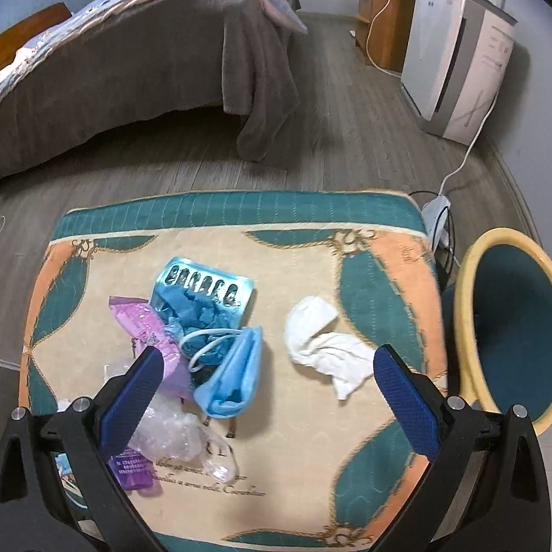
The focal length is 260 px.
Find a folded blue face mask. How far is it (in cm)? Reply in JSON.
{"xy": [236, 374], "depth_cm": 18.3}
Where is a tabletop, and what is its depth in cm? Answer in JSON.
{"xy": [378, 306], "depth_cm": 23.0}
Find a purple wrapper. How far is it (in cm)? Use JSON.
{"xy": [145, 327], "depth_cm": 21.0}
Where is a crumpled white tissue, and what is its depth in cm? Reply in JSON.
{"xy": [327, 348], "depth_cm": 21.2}
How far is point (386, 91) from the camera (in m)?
0.832
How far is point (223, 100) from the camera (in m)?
0.483
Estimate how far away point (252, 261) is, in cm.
26.0
